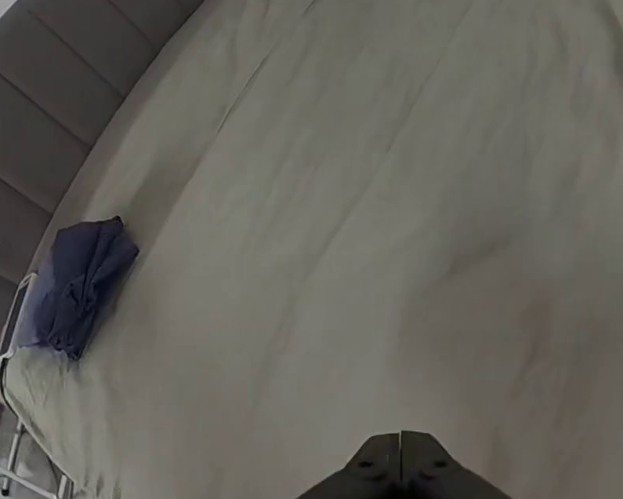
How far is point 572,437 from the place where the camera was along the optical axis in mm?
162

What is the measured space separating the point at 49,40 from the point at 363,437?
1010mm

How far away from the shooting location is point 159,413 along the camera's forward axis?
13.53 inches

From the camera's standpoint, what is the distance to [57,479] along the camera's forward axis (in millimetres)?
1242

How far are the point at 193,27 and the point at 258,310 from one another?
850 millimetres

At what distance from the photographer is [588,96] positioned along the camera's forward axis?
0.238 metres

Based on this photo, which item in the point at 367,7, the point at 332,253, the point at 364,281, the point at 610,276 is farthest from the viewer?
the point at 367,7

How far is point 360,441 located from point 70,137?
3.016 feet

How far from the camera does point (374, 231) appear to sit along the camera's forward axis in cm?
29.1

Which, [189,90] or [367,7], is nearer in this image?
[367,7]

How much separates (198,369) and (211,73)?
478 mm

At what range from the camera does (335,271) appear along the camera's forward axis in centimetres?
29.5

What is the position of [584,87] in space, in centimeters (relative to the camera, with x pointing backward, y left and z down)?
(-24.2, -17.6, -11.0)

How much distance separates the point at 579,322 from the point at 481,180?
111 mm

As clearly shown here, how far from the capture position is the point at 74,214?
74.7 cm

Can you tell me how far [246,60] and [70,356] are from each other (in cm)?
44.2

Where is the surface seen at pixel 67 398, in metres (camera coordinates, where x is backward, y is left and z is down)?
(-0.459, 0.291, 0.167)

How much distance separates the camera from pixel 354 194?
1.045 ft

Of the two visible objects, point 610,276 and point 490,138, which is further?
point 490,138

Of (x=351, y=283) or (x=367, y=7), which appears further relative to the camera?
(x=367, y=7)

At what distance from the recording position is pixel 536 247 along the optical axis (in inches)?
8.49

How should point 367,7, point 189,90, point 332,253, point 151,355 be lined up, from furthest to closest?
point 189,90 > point 367,7 > point 151,355 > point 332,253

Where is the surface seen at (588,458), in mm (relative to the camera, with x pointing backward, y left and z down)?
(-154, -117, 93)
